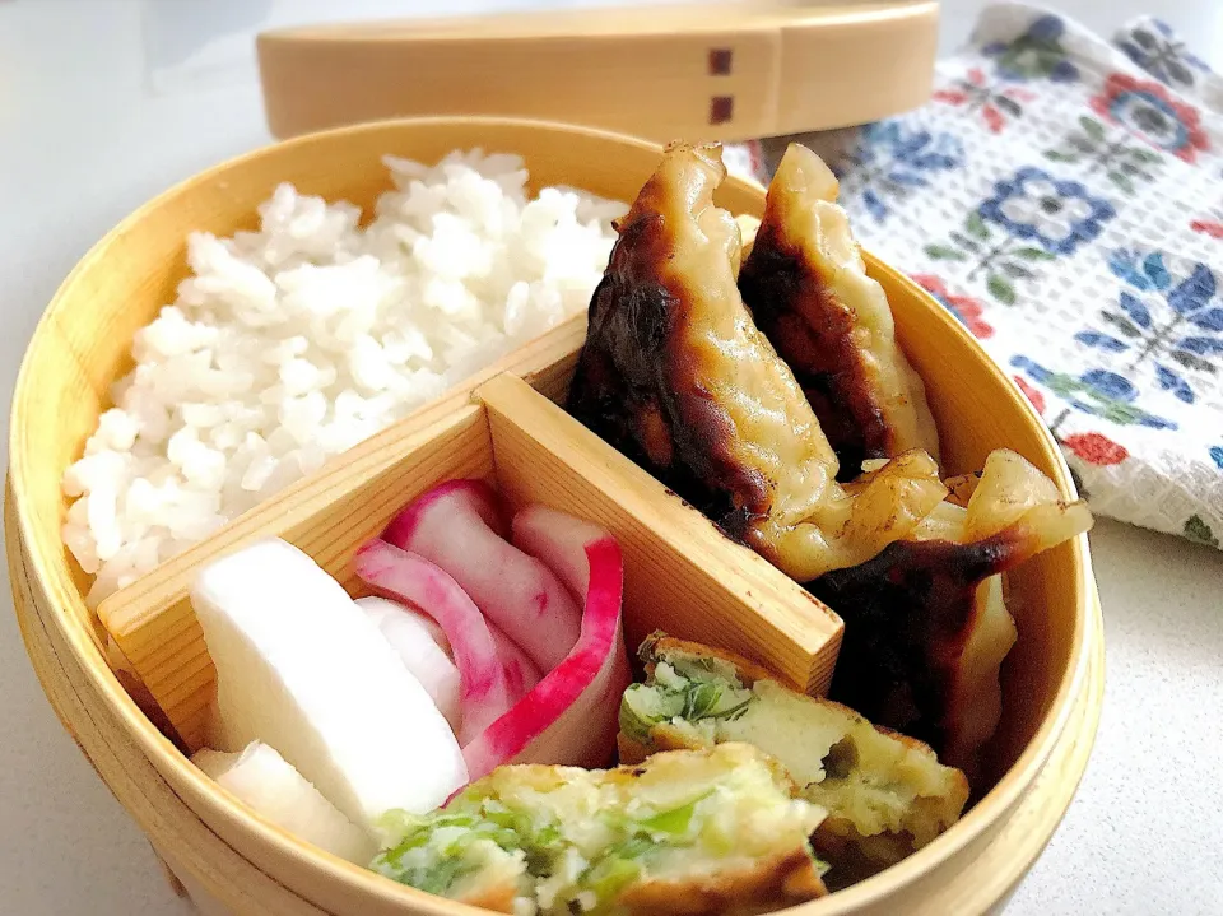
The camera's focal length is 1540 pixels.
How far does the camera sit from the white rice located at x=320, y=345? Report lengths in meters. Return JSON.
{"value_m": 0.250}
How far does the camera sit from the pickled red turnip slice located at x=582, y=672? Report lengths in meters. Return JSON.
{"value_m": 0.194}
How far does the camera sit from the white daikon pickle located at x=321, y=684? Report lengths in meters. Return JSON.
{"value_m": 0.182}
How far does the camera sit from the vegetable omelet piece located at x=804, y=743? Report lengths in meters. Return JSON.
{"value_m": 0.184}
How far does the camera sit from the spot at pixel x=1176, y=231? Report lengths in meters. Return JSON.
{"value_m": 0.322}
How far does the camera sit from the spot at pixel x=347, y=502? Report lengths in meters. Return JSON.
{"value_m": 0.213}
